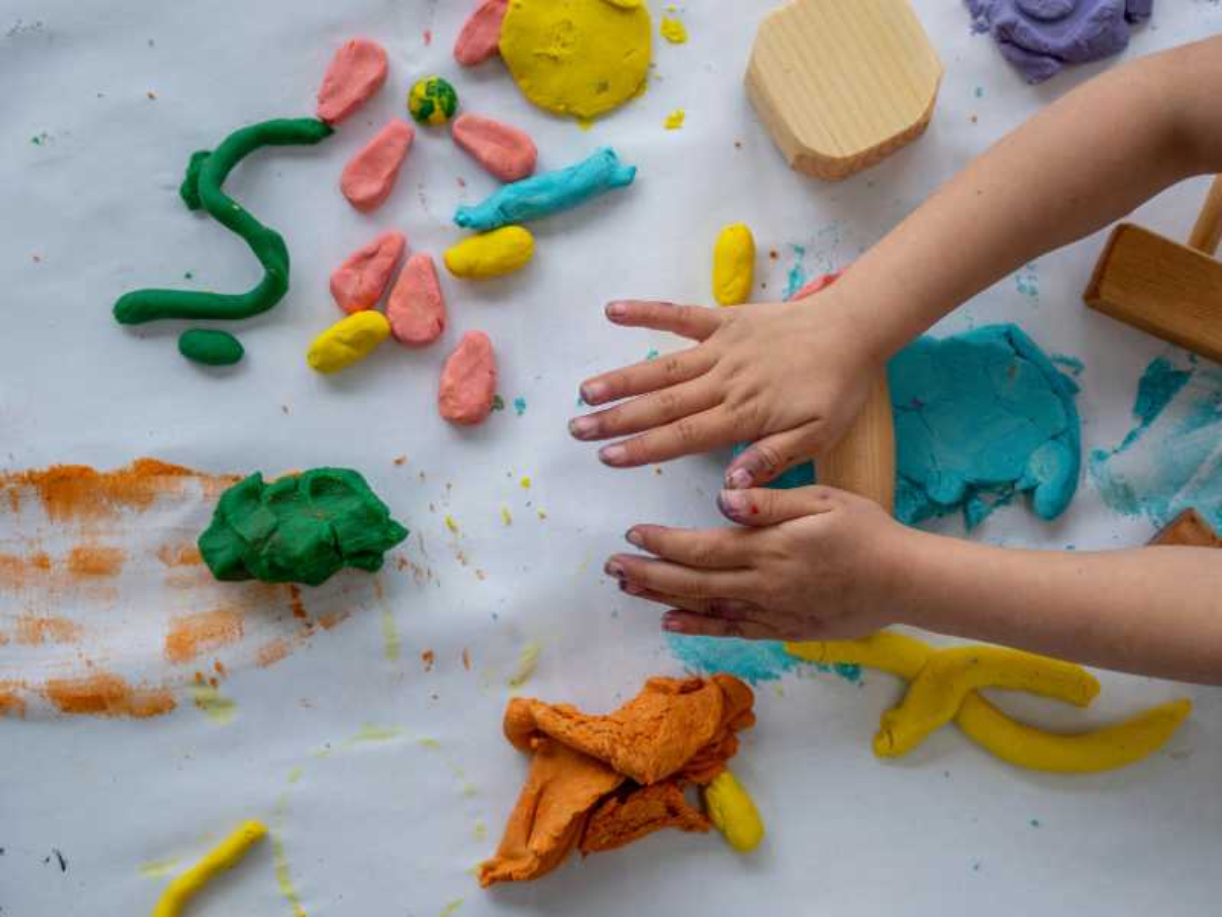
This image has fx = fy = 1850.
I'd like to know the width of the blue play dough piece located at (976, 428). Give it in centimetres. Round it.
8cm
Distance from the blue play dough piece located at (976, 428) to the curved green dough coil located at (235, 222) (centimetres)? Round it.
32cm
The green play dough lump located at (298, 528), length end to end (centimetres)? Round it.
8cm
Estimate how far from the lens the curved green dough coil is. Give it in centimetres. Round it.
77cm
How long is it, the blue play dough piece located at (976, 428) (centimetres)? Round it.
14cm
distance from camera to the green play dough lump located at (298, 528) (centimetres)? Round it.
75cm
